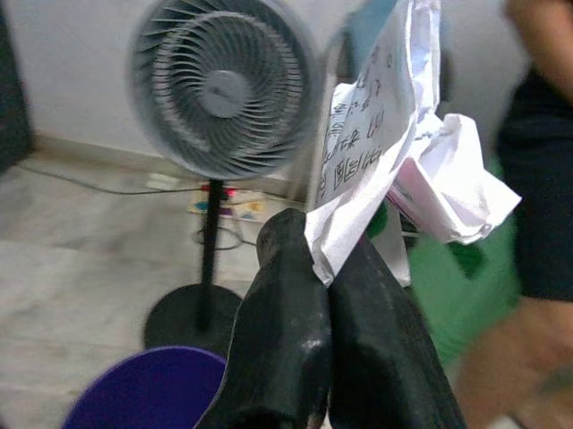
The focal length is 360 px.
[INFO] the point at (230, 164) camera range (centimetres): 52.7
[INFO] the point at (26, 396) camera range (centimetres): 76.5
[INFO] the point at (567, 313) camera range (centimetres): 54.0
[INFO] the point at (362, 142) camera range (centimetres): 8.7
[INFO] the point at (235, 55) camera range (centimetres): 46.1
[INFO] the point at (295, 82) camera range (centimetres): 48.0
